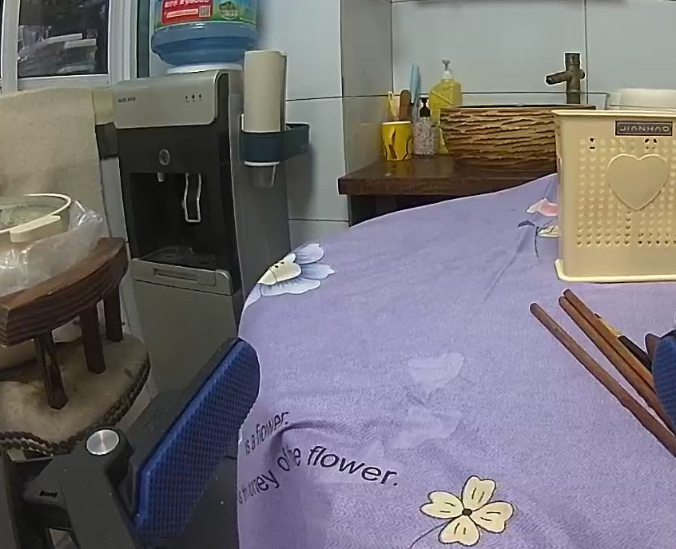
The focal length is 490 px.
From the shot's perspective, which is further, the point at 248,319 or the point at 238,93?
the point at 238,93

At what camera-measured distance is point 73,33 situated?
0.978 m

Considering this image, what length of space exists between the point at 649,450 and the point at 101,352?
55.8cm

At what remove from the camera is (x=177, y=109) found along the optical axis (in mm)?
941

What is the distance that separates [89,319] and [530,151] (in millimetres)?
881

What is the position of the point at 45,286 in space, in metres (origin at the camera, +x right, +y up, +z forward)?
(-0.314, -0.025, 0.454)

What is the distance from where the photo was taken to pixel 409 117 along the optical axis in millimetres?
1374

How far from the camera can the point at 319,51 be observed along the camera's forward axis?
107.9 centimetres

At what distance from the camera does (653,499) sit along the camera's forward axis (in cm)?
17.0

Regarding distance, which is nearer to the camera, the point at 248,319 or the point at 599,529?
the point at 599,529

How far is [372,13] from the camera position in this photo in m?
1.207

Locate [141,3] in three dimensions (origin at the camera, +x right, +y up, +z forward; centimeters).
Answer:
(-55.0, 65.2, 105.7)

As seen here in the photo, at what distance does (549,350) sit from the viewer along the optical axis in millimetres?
309

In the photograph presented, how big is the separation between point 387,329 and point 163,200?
85.4cm

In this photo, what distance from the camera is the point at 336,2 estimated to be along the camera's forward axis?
1023 millimetres

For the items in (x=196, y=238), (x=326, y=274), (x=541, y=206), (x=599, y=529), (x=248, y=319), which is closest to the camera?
(x=599, y=529)

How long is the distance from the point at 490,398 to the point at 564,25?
1.312 metres

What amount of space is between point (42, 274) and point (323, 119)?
0.806 m

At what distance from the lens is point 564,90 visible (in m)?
1.232

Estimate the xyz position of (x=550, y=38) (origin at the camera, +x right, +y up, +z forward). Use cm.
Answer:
(59.4, 67.8, 119.7)

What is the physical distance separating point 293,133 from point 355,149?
0.757ft

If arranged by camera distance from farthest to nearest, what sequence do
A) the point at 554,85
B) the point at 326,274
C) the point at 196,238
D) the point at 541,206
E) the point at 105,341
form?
the point at 554,85, the point at 196,238, the point at 541,206, the point at 105,341, the point at 326,274

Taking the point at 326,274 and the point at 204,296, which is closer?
the point at 326,274
